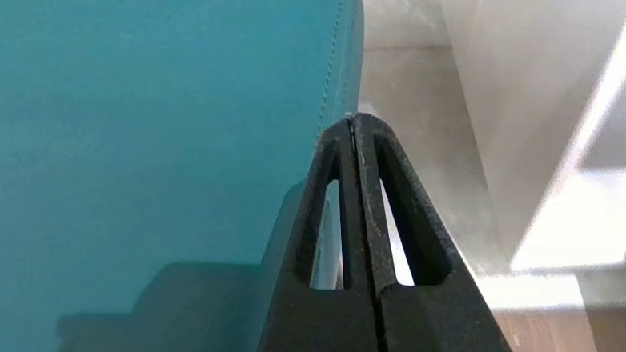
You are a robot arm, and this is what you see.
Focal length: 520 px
The 3D distance between pixel 537,309 and pixel 570,334 comes to 5.3 centimetres.
Of pixel 618,294 and pixel 400,15, the camera is closer to pixel 618,294.
The estimated depth of pixel 383,69 from the camera is 112.6 centimetres.
The distance between the lens and pixel 532,262 is 79.2 centimetres.
The distance from the camera to pixel 598,336 is 73.5 centimetres.
